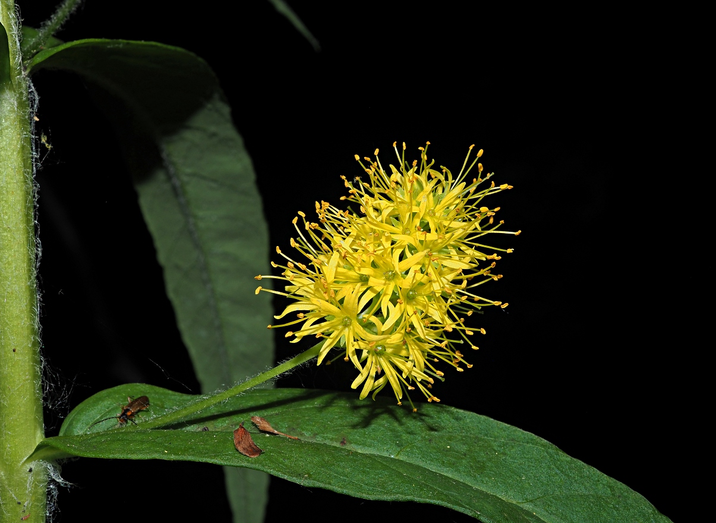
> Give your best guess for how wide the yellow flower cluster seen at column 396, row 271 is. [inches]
It's about 0.8 inches across.
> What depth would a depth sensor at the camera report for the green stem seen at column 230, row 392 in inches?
Around 3.4 inches.
